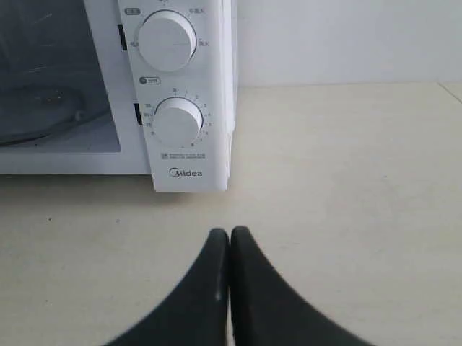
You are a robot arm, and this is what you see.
Q1. In this wrist-cam shot, is the microwave seen at (116, 86) on the left or the right side of the fingers?
A1. left

Q2. Give the along-axis distance from the fingertip plane to the microwave seen at (116, 86).
A2. about 9.9in

Q3. To line the tool tip up with the microwave seen at (116, 86), do you move up or down in the image?
A3. up

